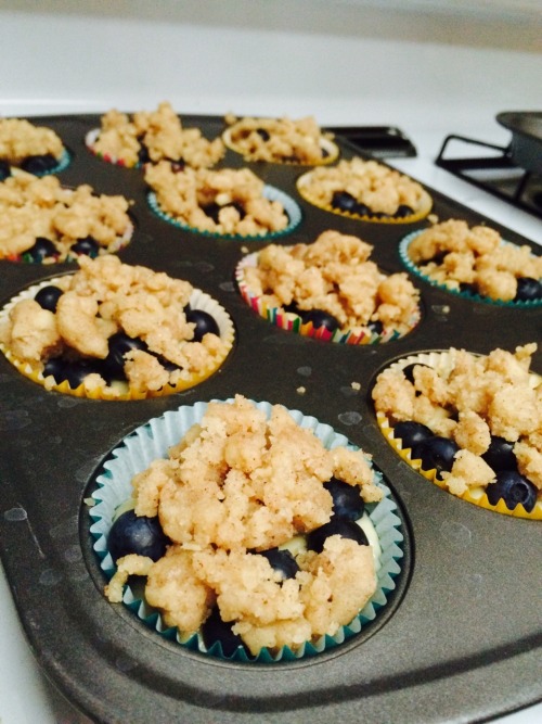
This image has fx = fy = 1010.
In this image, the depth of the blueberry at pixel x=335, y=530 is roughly 247 millimetres.
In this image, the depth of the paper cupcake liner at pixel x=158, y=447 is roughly 271 millimetres.
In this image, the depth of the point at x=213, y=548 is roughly 235 millimetres.
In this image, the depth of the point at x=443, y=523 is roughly 260 millimetres.
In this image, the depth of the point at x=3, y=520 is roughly 240 millimetres.
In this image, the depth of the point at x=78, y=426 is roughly 269 millimetres.
